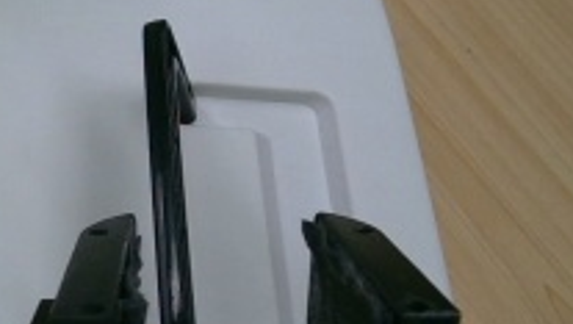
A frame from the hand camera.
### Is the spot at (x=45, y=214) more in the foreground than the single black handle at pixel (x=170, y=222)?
no

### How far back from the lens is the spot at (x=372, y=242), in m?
0.094

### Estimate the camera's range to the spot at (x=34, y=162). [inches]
6.7

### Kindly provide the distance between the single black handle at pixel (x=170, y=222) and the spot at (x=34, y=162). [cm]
5.9

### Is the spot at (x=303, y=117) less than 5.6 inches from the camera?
no

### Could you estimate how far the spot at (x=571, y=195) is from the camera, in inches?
11.3

